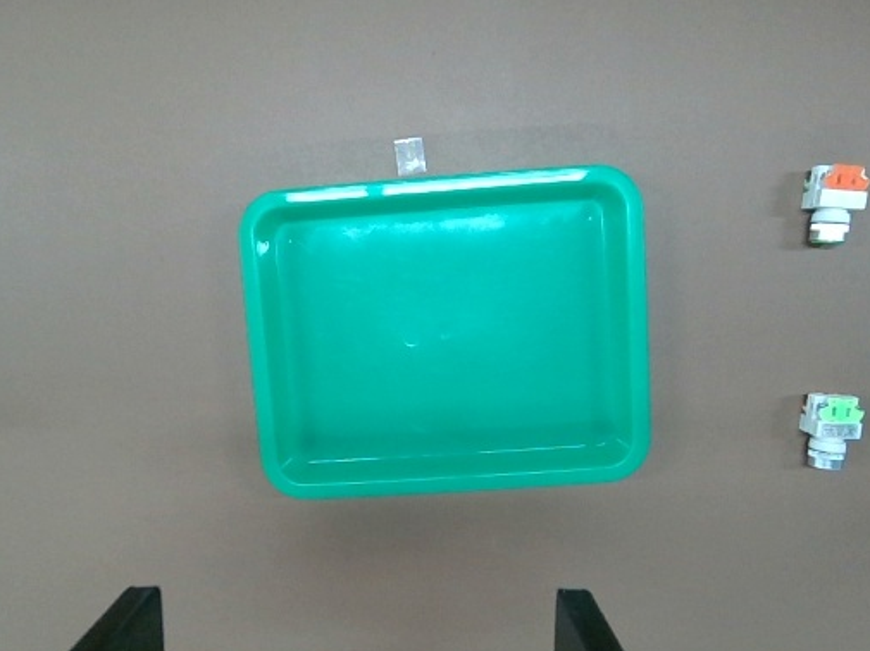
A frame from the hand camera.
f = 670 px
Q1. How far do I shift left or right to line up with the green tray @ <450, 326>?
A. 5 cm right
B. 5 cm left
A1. A

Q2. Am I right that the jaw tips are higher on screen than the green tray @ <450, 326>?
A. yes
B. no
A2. B

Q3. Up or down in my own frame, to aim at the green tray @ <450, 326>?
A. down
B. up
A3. B

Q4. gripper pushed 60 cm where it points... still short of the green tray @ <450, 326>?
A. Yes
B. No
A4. B

